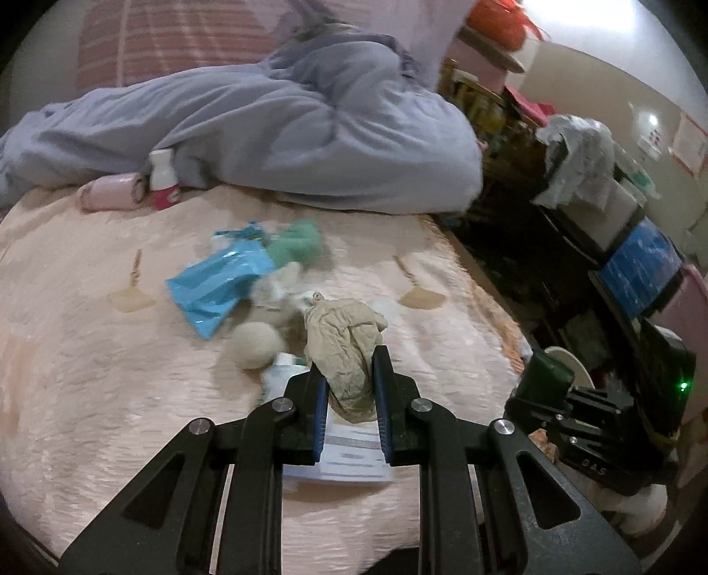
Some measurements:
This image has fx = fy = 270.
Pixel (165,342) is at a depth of 243 millimeters.
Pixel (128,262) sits 287 millimeters from the camera.
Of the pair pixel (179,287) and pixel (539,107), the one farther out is pixel (539,107).
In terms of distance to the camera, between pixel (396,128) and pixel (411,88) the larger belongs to pixel (411,88).
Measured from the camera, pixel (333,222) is 418 millimeters away.
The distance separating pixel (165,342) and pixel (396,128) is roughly 414 millimeters.
